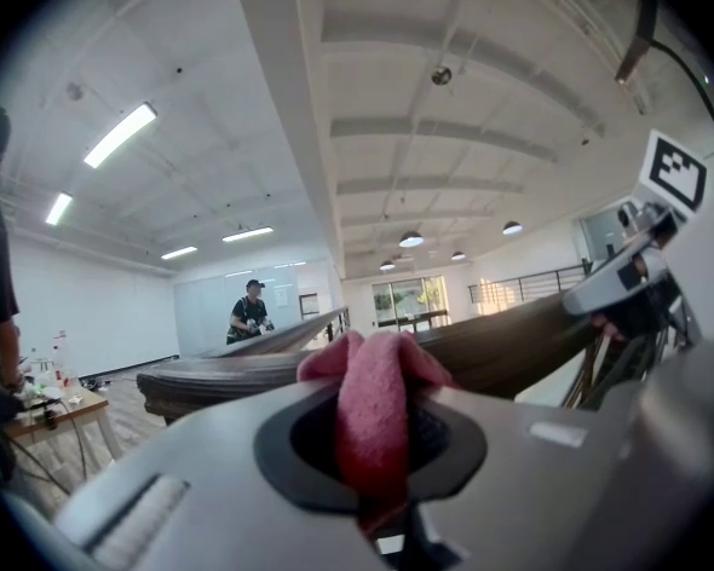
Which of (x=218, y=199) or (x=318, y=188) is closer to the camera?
(x=318, y=188)

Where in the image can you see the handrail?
(505, 346)

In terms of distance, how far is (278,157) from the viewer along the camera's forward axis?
2.696m

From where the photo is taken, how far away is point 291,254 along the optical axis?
4.875 meters

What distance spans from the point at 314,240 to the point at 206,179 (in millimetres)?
3019

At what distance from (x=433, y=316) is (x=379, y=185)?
5.300 metres

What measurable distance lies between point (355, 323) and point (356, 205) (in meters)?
4.137

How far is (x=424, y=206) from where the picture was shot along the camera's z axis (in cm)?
499.1

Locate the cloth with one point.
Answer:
(378, 364)

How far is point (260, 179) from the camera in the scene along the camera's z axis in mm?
3093

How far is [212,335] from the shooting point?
14.161 ft

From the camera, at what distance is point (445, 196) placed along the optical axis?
4.563 metres

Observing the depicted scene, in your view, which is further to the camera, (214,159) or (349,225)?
(349,225)

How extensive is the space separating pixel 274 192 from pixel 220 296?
3.242 m

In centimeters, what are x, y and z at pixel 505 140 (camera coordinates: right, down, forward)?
(300.6, -296.2, 245.6)

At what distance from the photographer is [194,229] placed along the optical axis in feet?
12.364

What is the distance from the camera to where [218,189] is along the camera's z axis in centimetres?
297.0

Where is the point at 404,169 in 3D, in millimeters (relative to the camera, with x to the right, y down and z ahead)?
(1048, -2562, 3555)
